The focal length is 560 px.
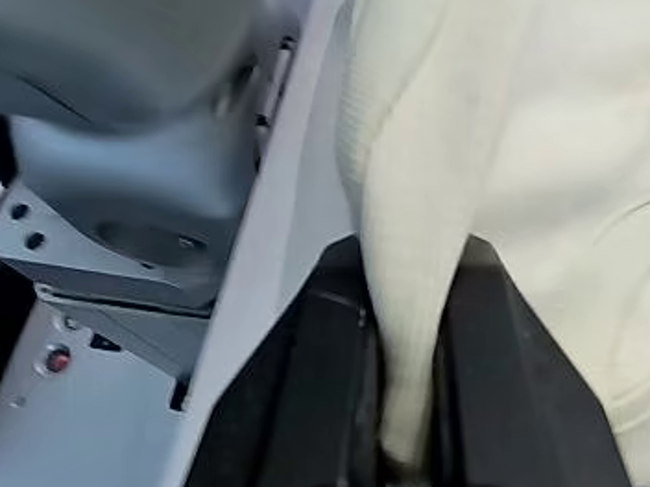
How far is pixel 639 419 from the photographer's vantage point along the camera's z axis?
0.131 meters

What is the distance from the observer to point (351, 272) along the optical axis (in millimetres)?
70

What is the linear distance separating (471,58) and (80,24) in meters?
0.073

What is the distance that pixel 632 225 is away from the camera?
0.140 metres

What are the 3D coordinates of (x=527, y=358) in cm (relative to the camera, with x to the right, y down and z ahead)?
(2.2, 1.3, 5.9)

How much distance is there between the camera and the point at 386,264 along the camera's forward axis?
0.068 meters

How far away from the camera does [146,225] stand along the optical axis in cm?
25.4

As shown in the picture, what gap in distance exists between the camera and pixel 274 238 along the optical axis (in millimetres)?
177

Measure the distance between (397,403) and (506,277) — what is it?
0.020 m

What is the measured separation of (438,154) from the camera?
0.075m

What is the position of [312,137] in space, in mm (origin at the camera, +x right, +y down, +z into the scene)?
(-4, -37, 193)

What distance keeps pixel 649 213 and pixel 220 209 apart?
0.155 metres

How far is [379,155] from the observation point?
0.242ft

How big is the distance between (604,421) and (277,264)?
12.4cm

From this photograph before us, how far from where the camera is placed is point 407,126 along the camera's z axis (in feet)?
0.248

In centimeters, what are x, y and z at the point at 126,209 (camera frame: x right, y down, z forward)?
(-7.9, -1.4, 24.2)
